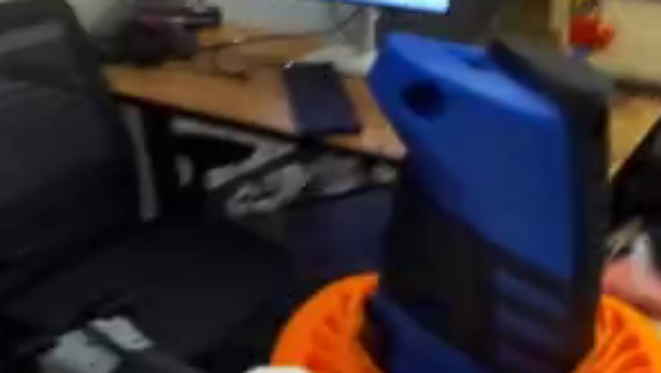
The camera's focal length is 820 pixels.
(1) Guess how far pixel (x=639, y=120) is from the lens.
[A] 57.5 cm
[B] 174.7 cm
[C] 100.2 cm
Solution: B
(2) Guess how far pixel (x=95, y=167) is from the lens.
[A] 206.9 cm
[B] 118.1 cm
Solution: A
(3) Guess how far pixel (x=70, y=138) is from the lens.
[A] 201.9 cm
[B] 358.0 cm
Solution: A
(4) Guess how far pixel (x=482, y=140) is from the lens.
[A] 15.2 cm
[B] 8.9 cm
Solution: A
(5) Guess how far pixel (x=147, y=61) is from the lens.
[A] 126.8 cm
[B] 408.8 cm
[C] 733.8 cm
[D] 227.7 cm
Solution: D
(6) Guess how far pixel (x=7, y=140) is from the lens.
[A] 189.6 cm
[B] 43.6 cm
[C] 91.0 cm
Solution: A
